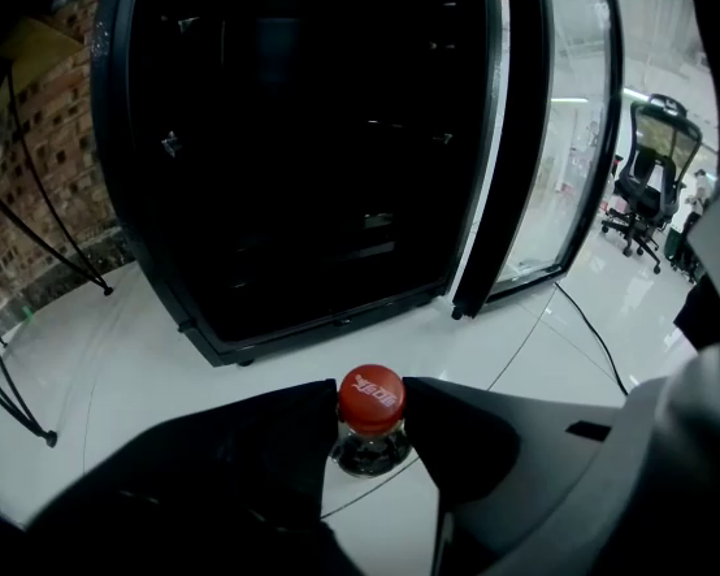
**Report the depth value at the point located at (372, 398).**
0.081 m

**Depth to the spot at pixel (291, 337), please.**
0.261 m

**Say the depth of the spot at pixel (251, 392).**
0.255 m

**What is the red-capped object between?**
The two dark gripper jaws

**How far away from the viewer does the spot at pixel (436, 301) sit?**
0.356 m

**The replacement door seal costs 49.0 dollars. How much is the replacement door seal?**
The replacement door seal costs 49.0 dollars.

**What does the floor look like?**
The floor is made of shiny white tiles.

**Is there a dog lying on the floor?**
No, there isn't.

